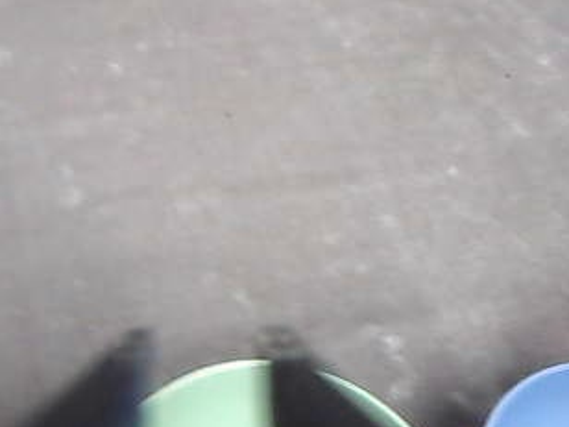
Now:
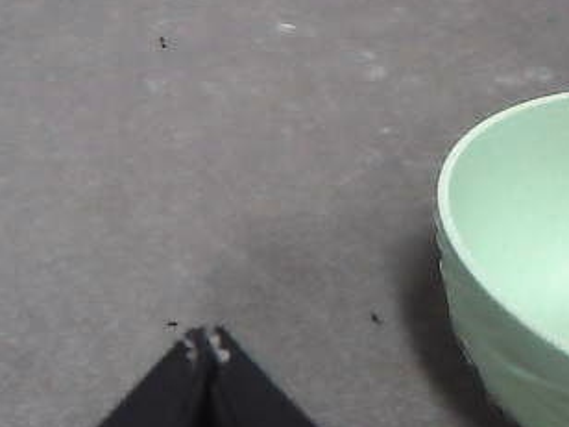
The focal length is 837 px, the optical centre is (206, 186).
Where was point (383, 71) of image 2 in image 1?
[79, 195]
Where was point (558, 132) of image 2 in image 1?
[188, 402]
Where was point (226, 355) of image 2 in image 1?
on the gripper
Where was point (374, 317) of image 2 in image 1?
out of view
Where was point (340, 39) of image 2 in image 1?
[42, 146]
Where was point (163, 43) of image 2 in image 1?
out of view
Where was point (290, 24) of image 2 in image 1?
out of view
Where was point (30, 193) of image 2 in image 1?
out of view
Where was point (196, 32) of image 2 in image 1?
out of view
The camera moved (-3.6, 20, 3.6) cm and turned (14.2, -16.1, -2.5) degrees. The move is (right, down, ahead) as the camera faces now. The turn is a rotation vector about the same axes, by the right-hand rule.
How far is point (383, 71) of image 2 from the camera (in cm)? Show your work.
Match in image 1: (79, 195)
Lens distortion: small
Without the rotation = (79, 195) rotated by (-14.2, 16.1, 2.5) degrees = (312, 408)
Parallax in y = 408 - 71 = 337 px
Pixels from centre = 408 - 186 = 222 px
Depth = (focal length · move down - pixels from centre · move ahead) / parallax = (837 · 20 - 222 · 3.6) / 337 = (16740 - 799.2) / 337 = 15940.8 / 337 = 47.3 cm
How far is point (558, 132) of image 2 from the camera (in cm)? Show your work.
Match in image 1: (188, 402)
Lens distortion: small
Without the rotation = (188, 402) rotated by (-14.2, 16.1, 2.5) degrees = (424, 662)
Parallax in y = 662 - 132 = 530 px
Pixels from centre = 662 - 186 = 476 px
Depth = (focal length · move down - pixels from centre · move ahead) / parallax = (837 · 20 - 476 · 3.6) / 530 = (16740 - 1713.6) / 530 = 15026.4 / 530 = 28.4 cm
